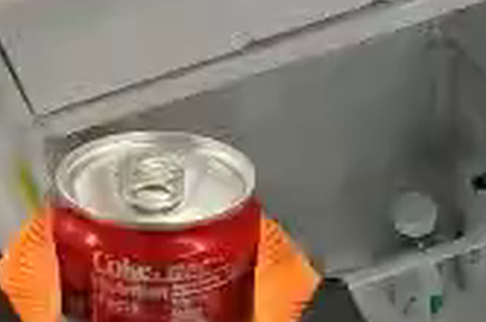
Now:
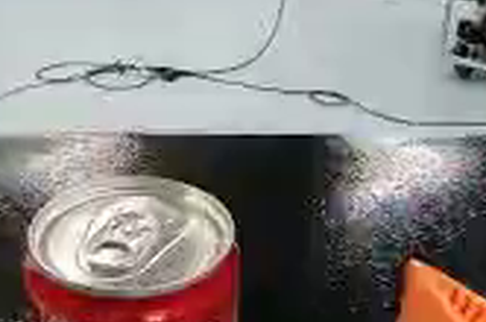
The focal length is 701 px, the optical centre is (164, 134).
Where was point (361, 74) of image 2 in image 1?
out of view
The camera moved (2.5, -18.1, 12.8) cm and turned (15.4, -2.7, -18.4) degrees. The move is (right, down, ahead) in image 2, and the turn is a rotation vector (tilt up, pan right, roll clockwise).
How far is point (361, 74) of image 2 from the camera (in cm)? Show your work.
In image 1: out of view, so can't triangulate
Depth ≈ 283.2 cm
